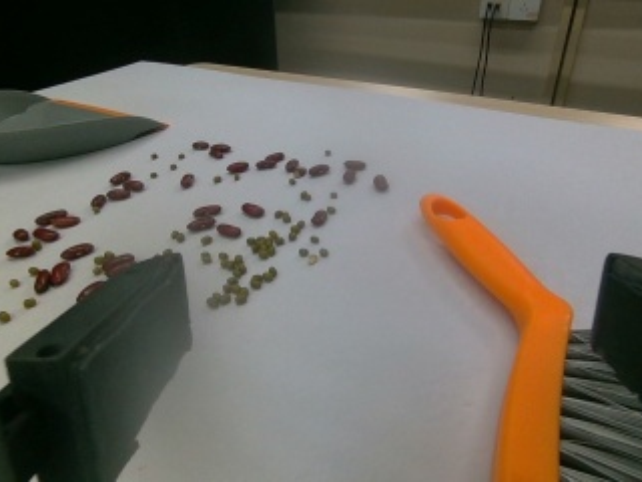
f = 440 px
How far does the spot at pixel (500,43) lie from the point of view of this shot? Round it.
~132 cm.
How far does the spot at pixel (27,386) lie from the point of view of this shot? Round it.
~6 cm.
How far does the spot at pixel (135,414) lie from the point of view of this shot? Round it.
~7 cm.
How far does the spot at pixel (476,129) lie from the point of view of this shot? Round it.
~36 cm.
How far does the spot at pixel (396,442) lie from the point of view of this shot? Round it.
~14 cm.
